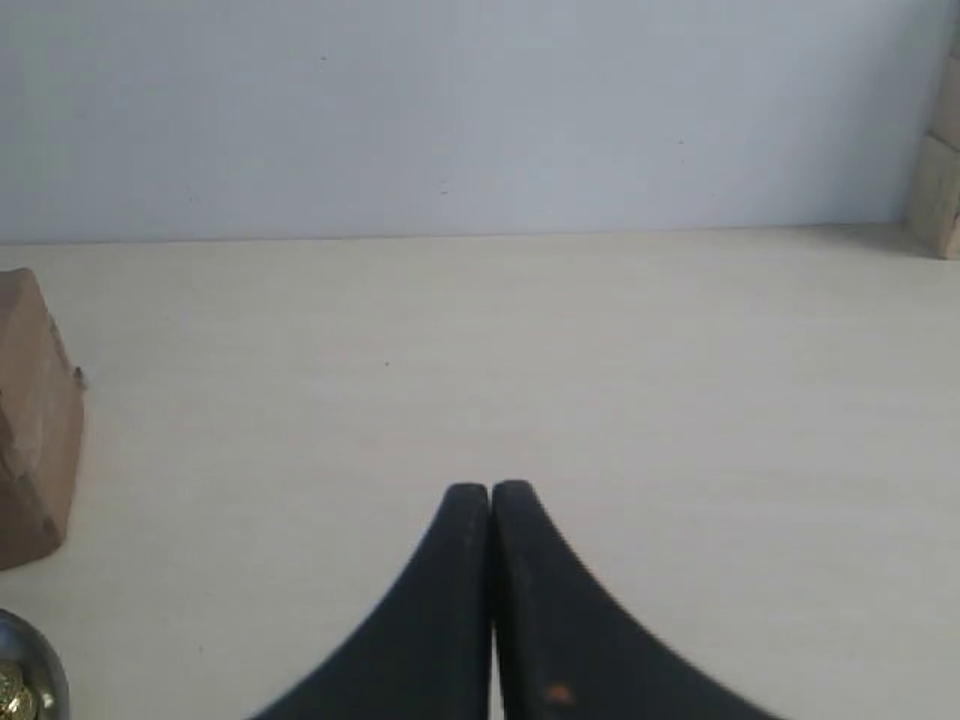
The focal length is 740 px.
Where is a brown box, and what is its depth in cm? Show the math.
Location: (41, 405)
Opposite edges: (41, 294), (41, 557)
Apparent size = 557 - 294 = 263 px
True size ~ 14.9 cm
Depth = focal length * true size / apparent size = 740 * 14.9 / 263 = 41.9 cm
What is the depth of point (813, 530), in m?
0.362
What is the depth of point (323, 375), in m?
0.507
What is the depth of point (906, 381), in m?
0.458
